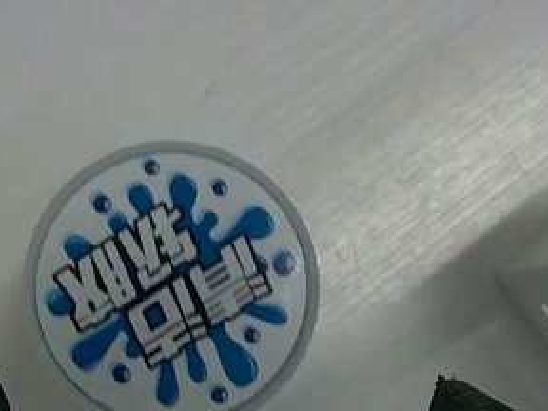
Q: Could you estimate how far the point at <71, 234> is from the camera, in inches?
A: Around 6.2 inches.
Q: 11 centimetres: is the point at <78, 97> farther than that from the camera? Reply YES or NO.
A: YES.
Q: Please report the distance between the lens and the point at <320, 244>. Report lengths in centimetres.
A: Around 23.0 centimetres.
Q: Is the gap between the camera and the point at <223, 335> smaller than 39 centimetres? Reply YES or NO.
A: YES.
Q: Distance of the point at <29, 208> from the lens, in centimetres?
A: Around 22.5 centimetres.
